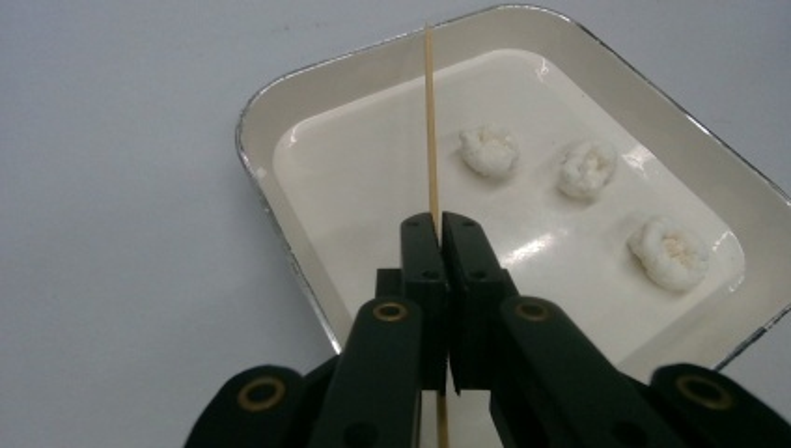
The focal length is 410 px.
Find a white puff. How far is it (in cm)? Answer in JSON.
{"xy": [670, 252], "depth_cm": 12.7}
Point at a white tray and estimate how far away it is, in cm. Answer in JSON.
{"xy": [530, 77], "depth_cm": 17.8}
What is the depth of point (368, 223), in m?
0.138
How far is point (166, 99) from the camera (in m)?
0.163
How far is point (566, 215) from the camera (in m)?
0.143
